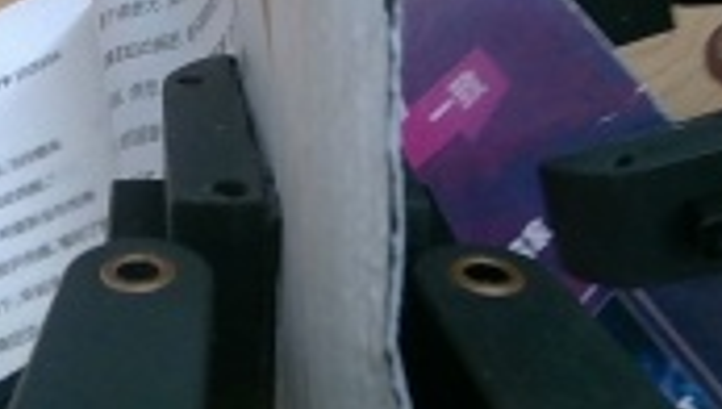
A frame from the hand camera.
Input: How far back from the lens is the point at <60, 210> in centimeters?
Output: About 17.3 centimetres.
Input: From where the camera stands, is the point at <348, 256> or the point at <10, 315> closer?
Output: The point at <348, 256>.
Input: what is distance between the point at <60, 210> and the point at <544, 335>
Report lengths in centimeters.
Output: About 12.8 centimetres.
Input: What distance separates the point at <544, 335> from the camera in centimeters?
Output: About 6.6 centimetres.
Input: Which is farther from the spot the photo was taken from, the point at <340, 352> or the point at <6, 181>?
Output: The point at <6, 181>.
Input: Find out if the point at <118, 369> is farther than 2.7 centimetres from the camera
(yes/no)
Output: Yes.
